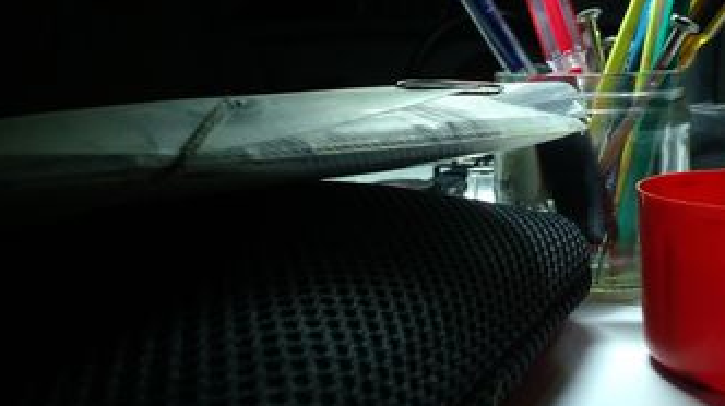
80cm — is the glass pen holder at (x=605, y=166) closer than that to the camera? (Y/N)
Answer: Y
From the camera, how far is the spot at pixel (x=324, y=142), in cm?
Answer: around 30.8cm
From where this photo was taken, how far away is the spot at pixel (x=706, y=330), in cm?
Answer: around 33.5cm
Can you measure the spot at pixel (x=706, y=330) to the glass pen holder at (x=605, y=166), in cm?
Answer: around 10.9cm
For my depth test, please say which of the spot at pixel (x=667, y=241) and the spot at pixel (x=636, y=125) is the farther object.
Answer: the spot at pixel (x=636, y=125)
